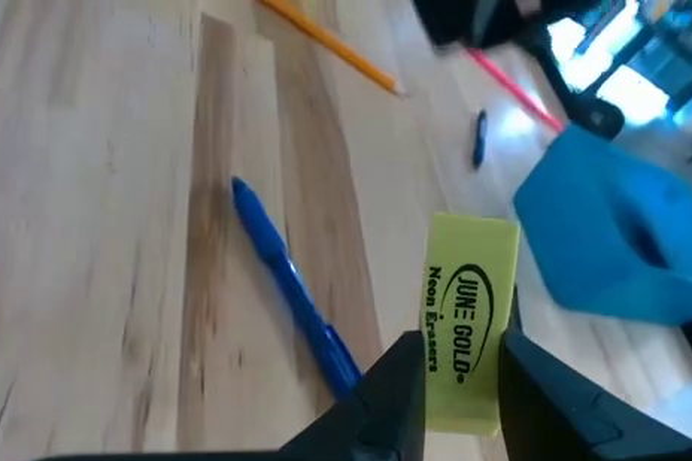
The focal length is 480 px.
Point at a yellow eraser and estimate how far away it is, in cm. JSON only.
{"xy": [472, 245], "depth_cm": 10.7}
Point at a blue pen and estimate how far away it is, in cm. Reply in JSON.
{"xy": [328, 349], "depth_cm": 20.2}
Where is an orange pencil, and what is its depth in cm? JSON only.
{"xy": [331, 44], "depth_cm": 34.5}
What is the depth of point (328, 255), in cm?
23.8
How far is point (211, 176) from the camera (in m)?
0.22
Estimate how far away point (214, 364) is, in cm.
17.7
